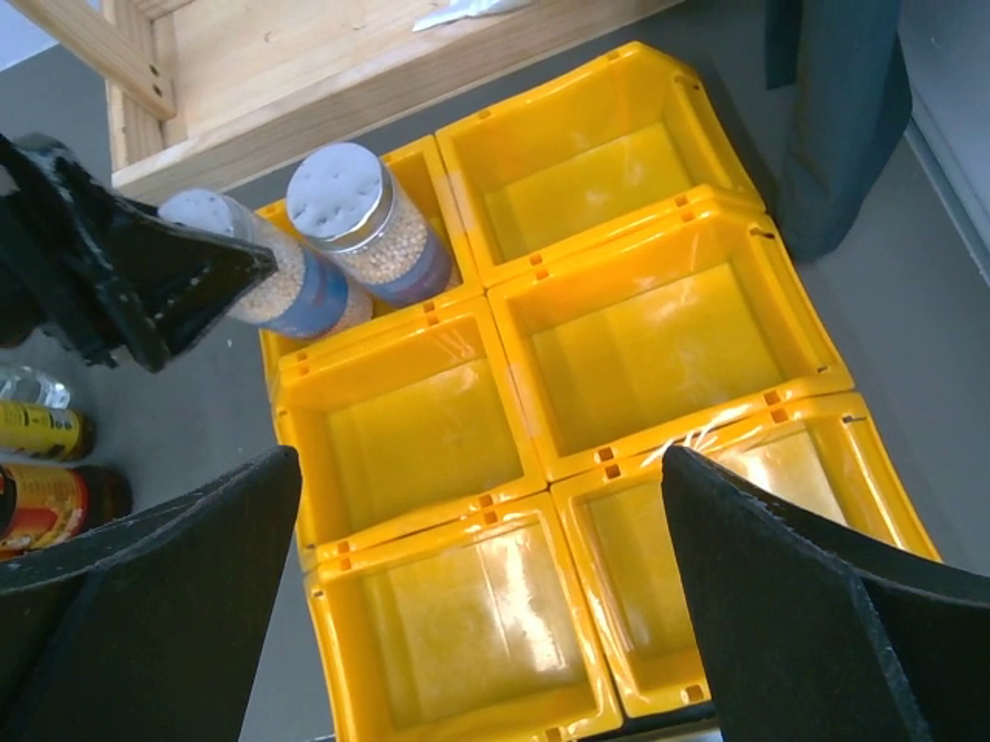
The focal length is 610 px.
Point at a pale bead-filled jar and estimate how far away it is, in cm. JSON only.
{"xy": [348, 207], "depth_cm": 30.7}
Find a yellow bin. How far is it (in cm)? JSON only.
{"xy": [579, 161], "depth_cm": 44.9}
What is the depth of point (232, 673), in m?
0.11
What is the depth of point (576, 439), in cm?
40.2
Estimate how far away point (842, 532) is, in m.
0.09
